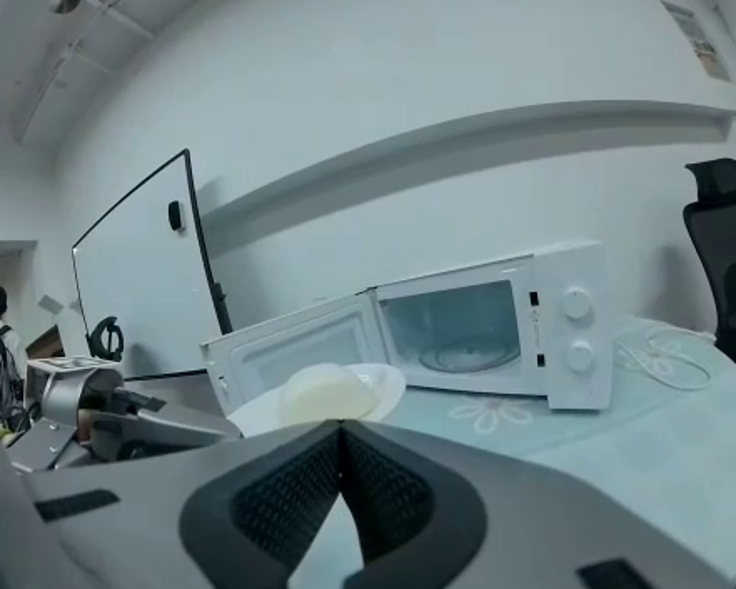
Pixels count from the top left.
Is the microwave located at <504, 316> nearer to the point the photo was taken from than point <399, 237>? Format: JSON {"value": true}
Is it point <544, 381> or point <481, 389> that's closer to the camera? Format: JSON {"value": "point <544, 381>"}
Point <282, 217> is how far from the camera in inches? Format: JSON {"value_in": 41.0}
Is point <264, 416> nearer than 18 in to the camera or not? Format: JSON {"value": true}
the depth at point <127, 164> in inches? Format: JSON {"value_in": 39.6}
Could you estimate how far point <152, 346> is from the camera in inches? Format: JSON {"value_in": 35.7}
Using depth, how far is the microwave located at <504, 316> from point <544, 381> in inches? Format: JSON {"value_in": 11.4}
